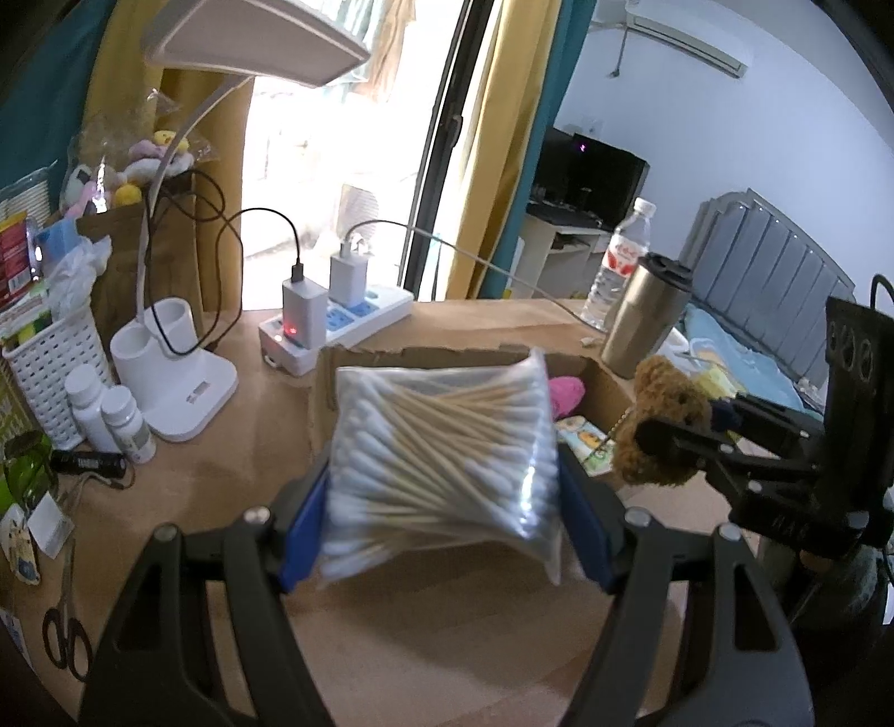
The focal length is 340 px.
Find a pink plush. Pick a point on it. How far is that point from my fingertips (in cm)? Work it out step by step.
Where the fingertips would meet: pixel (443, 450), depth ≈ 13.1 cm
Pink plush: pixel (566, 390), depth ≈ 29.4 cm
Ahead = object depth − fingertip depth = 29.4 − 13.1 = 16.3 cm
Right of the fingertips ≈ 11.0 cm
Down from the fingertips ≈ -0.9 cm
Straight-line distance = √(ahead² + right² + down²) = √(16.3² + 11.0² + (-0.9)²) = 19.7 cm
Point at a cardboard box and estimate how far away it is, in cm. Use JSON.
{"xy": [603, 405], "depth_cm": 30.9}
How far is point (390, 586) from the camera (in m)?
0.186
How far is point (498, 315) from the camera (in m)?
0.493
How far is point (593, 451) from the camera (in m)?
0.255
